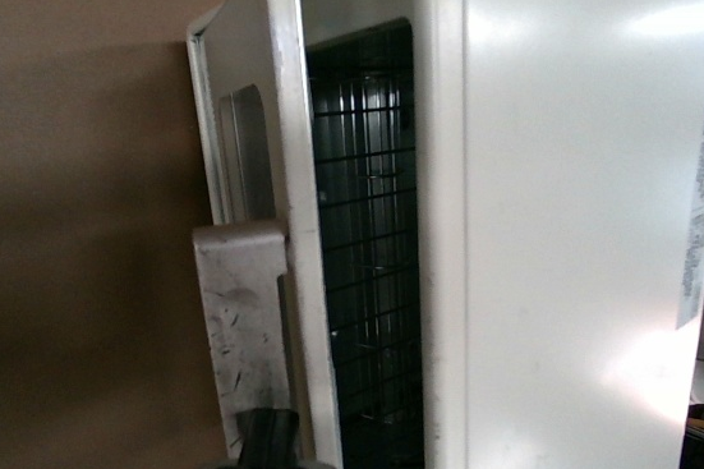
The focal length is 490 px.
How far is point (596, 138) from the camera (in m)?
0.174
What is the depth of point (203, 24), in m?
0.241
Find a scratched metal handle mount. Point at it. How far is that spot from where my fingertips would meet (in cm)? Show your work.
Where the fingertips would meet: pixel (281, 430), depth ≈ 15.5 cm
Scratched metal handle mount: pixel (239, 326), depth ≈ 14.7 cm
Forward = object depth - fingertip depth = 14.7 - 15.5 = -0.8 cm
Right of the fingertips ≈ -1.2 cm
Down from the fingertips ≈ -3.4 cm
Distance = sqrt(forward^2 + right^2 + down^2) = sqrt((-0.8)^2 + (-1.2)^2 + (-3.4)^2) = 3.7 cm
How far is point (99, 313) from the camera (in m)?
0.295
